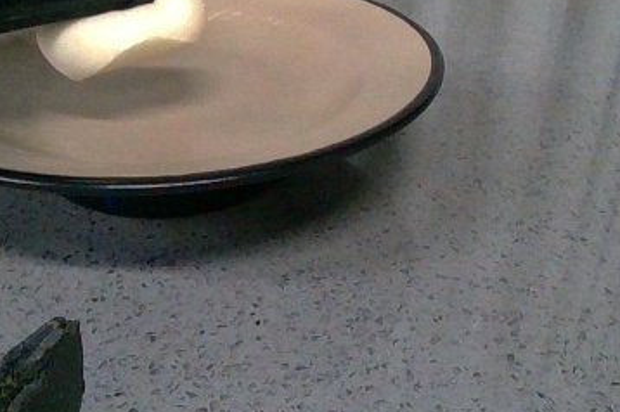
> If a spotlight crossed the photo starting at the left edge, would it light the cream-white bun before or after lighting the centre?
Before.
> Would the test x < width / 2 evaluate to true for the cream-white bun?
Yes.
